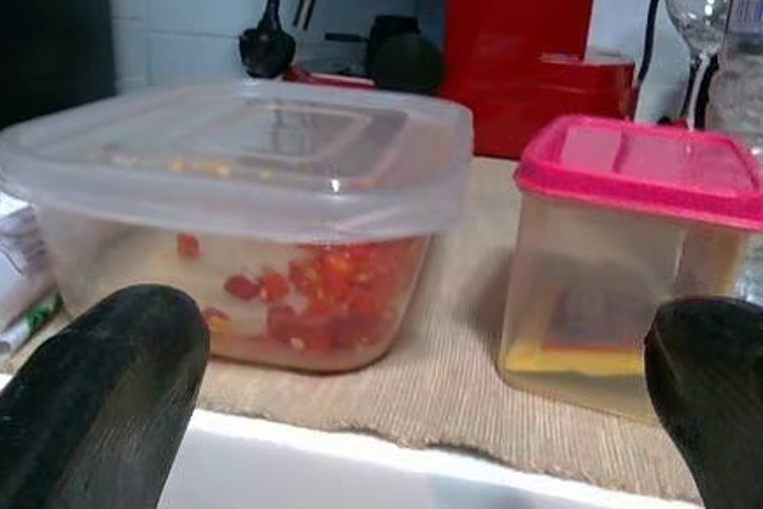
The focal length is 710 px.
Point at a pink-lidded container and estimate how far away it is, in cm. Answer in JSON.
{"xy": [641, 216], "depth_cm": 17.3}
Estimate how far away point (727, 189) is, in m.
0.167
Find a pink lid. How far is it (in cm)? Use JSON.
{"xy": [679, 184], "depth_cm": 16.8}
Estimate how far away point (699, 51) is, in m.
0.533
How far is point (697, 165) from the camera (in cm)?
19.5
